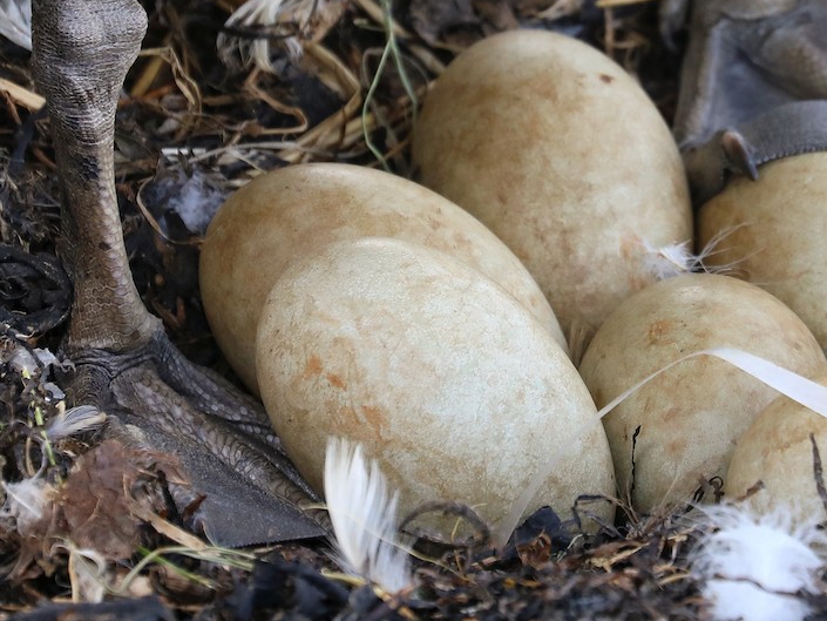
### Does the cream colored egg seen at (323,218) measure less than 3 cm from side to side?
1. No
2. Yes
1. No

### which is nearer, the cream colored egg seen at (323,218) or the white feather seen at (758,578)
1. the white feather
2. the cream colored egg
1. the white feather

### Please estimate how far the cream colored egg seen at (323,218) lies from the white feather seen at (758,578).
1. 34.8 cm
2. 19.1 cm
2. 19.1 cm

